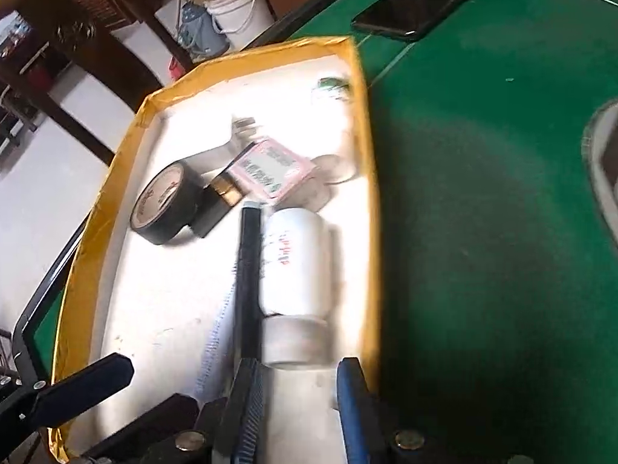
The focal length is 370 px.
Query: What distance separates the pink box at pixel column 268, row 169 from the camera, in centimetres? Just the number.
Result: 20.0
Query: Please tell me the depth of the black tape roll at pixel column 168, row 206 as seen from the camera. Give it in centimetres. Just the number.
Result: 21.2
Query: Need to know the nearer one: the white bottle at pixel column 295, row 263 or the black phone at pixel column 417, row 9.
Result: white bottle
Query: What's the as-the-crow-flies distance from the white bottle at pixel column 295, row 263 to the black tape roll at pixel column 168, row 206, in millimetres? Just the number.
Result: 93
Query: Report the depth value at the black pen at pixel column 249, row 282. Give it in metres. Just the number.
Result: 0.187
